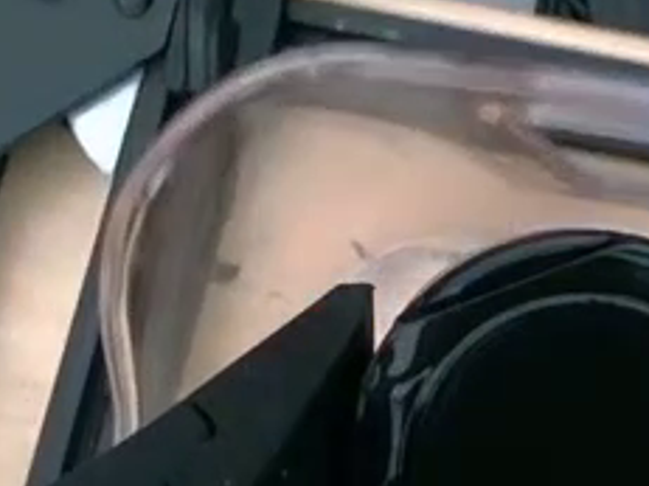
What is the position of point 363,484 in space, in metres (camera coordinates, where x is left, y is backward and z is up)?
(-0.004, -0.083, -0.021)

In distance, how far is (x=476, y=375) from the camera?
0.262 ft

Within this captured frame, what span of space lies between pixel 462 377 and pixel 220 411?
0.067 ft

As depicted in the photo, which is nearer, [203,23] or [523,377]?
[523,377]

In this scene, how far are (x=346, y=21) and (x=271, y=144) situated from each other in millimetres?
37

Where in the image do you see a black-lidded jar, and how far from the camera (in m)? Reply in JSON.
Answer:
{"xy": [580, 439], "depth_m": 0.078}

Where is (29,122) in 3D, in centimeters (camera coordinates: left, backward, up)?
(6.2, -20.4, 2.6)

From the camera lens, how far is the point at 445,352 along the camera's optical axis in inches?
3.19

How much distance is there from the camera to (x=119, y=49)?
0.203 meters

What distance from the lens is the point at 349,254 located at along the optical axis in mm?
216

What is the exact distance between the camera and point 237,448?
70mm

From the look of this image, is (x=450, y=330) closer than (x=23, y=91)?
Yes

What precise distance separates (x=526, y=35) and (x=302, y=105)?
5.7cm

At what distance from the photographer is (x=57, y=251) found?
0.729 ft

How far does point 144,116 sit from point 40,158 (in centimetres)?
3.2

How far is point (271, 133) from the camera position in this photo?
0.222 m

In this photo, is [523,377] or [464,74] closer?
[523,377]

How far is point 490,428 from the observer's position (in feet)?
0.260
